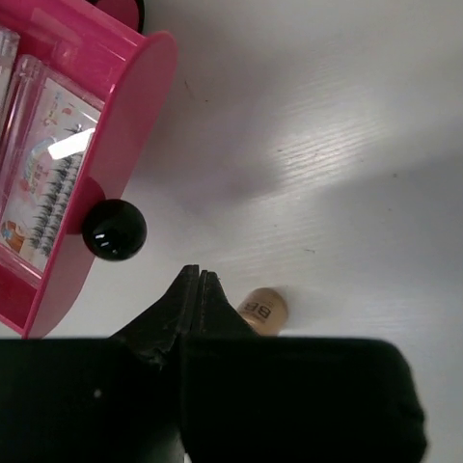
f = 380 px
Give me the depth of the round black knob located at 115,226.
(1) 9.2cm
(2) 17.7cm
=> (2) 17.7cm
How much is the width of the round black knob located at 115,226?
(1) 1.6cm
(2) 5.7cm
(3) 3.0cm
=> (3) 3.0cm
